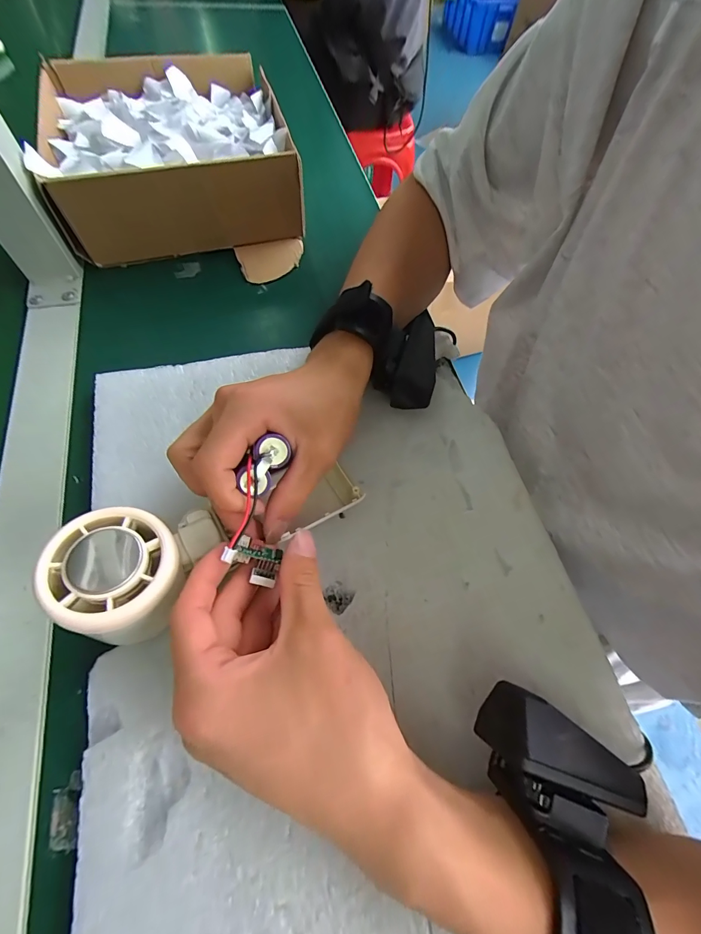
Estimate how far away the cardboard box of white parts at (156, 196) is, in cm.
36.9
